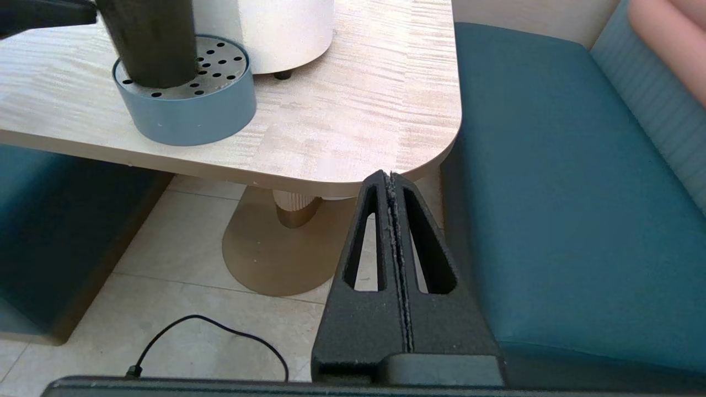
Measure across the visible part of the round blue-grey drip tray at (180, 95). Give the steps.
Actual size ~ 11.0 cm
Opposite edges: (129, 111), (251, 75)
Apparent size = sqrt((251 - 129)**2 + (111 - 75)**2) = 127 px
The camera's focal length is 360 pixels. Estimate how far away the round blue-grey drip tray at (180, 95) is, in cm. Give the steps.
Depth = focal length * actual size / apparent size = 360 * 11.0 / 127 = 31.2 cm
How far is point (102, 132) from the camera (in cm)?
33.5
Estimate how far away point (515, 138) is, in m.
0.871
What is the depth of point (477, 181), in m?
0.782
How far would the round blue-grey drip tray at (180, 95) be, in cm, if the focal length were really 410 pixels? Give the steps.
Depth = focal length * actual size / apparent size = 410 * 11.0 / 127 = 35.5 cm
